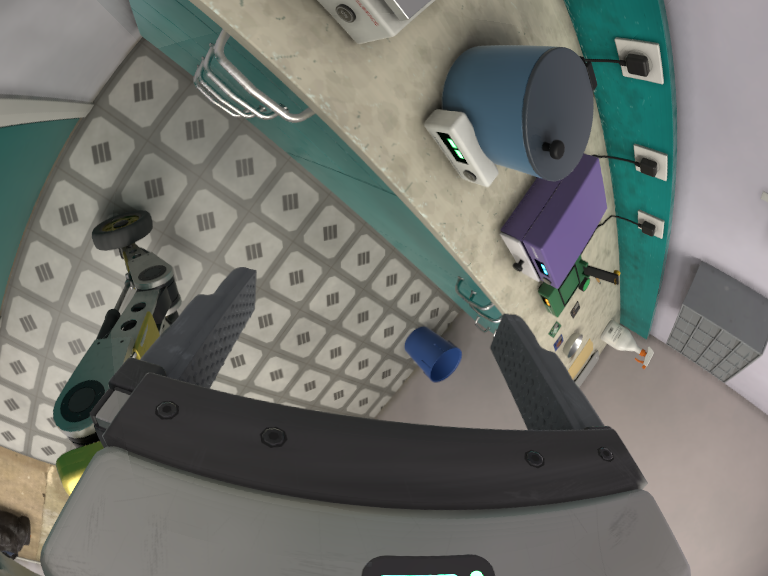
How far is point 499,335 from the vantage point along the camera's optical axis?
6.01 inches

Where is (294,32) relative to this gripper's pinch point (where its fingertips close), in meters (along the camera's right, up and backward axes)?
(-0.083, 0.253, -0.110)

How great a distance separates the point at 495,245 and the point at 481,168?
208 mm

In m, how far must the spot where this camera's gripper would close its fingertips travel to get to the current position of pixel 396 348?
1.908

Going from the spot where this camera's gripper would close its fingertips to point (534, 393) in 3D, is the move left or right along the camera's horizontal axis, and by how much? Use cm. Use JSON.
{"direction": "right", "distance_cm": 5.6}

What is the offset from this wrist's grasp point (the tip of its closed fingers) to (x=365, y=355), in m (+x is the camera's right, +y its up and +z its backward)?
(-0.101, -0.362, -1.751)

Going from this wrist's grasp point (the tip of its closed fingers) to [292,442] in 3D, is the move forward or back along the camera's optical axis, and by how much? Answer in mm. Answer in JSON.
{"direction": "back", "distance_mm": 98}

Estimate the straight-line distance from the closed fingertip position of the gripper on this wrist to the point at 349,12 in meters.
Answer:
0.269

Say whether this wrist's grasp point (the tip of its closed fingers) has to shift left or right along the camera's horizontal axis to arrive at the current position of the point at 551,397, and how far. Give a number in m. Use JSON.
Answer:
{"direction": "right", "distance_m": 0.058}

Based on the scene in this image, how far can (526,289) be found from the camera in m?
0.722

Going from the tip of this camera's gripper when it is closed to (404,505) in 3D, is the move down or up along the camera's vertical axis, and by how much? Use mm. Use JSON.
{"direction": "down", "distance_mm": 24}

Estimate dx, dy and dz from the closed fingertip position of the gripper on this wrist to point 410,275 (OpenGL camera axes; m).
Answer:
(0.139, 0.075, -1.661)

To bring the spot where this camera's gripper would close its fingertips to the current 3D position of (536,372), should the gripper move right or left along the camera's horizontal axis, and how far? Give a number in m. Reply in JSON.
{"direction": "right", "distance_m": 0.057}

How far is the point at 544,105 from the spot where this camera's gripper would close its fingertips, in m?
0.303

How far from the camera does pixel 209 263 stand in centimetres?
119.0

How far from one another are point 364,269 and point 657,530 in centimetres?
159.5

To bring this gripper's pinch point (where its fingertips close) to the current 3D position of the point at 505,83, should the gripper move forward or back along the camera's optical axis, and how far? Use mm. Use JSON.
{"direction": "forward", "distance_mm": 152}

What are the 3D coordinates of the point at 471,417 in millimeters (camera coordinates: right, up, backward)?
(501, -741, -1865)

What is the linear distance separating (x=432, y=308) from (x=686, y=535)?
75.37 inches

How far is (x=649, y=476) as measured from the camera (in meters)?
1.151
